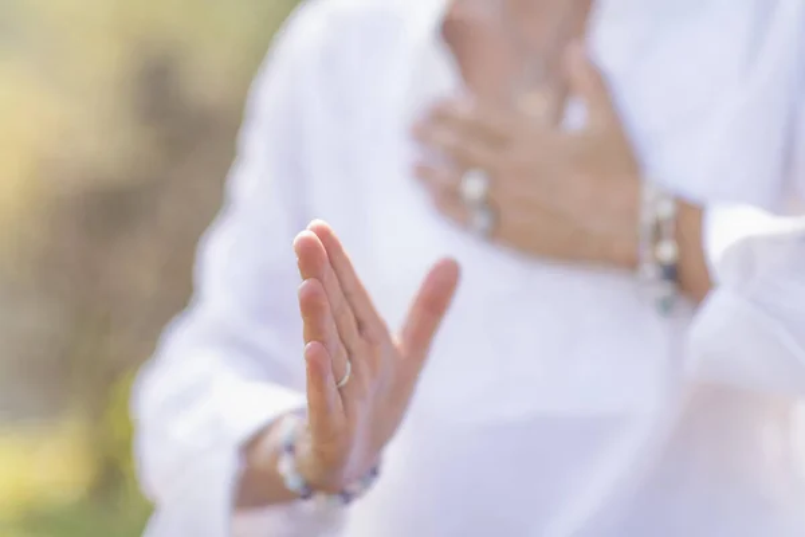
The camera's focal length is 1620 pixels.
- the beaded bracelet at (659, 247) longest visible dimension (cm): 6.6
